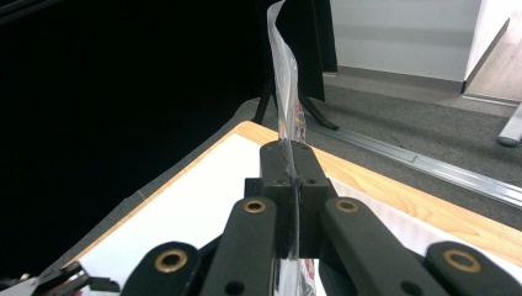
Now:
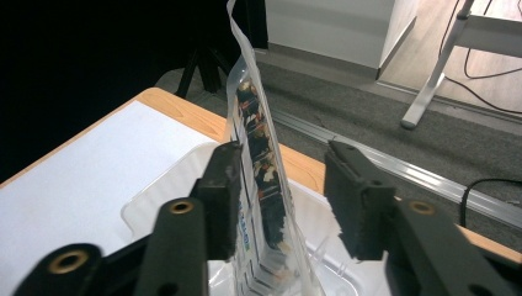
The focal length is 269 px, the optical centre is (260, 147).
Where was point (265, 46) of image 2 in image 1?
[334, 69]
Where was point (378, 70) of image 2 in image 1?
[463, 83]
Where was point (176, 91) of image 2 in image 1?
[253, 119]
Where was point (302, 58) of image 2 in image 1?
[373, 78]
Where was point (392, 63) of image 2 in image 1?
[480, 74]
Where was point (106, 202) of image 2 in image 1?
[220, 219]
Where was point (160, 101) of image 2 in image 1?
[253, 133]
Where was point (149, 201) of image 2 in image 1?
hidden
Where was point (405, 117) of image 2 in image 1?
[503, 133]
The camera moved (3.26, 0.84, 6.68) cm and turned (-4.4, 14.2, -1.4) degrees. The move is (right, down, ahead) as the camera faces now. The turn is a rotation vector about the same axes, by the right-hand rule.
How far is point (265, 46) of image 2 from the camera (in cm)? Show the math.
Match in image 1: (334, 69)
Lens distortion: small
Without the rotation = (334, 69) rotated by (4.4, -14.2, 1.4) degrees = (269, 50)
Parallax in x = 269 − 265 = 4 px, too small to triangulate
Estimated depth ≈ 191.3 cm
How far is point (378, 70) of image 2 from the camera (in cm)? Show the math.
Match in image 1: (463, 83)
Lens distortion: small
Without the rotation = (463, 83) rotated by (4.4, -14.2, 1.4) degrees = (377, 75)
Parallax in y = 75 − 70 = 5 px, too small to triangulate
Estimated depth ≈ 151.9 cm
